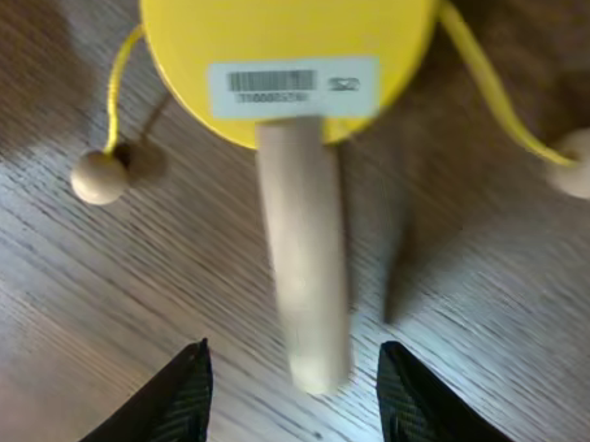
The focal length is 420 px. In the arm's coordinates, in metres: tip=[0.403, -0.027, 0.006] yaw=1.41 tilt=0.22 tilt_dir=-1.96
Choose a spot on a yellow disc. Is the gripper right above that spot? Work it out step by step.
Yellow disc: pixel (294, 26)
Going straight down, the gripper lands at: (293, 365)
Error right in the image ≈ 0.000 m
Error up in the image ≈ 0.070 m
Image right, in the arm's axes = (cos(yaw), sin(yaw)) = (cos(1.41), sin(1.41)) = (0.160, 0.987)
Image up, in the arm's axes = (-sin(yaw), cos(yaw)) = (-0.987, 0.160)
Move = error right × image right + error up × image up = 0.000 × (0.160, 0.987) + 0.070 × (-0.987, 0.160) = (-0.069, 0.011) m
New position = tip + move = (0.403, -0.027) + (-0.069, 0.011) = (0.334, -0.016) m
Length of the move = √((-0.069)² + 0.011²) = 0.070 m
Lined up (within 0.02 m)? 0.070 ≥ 0.02, so no
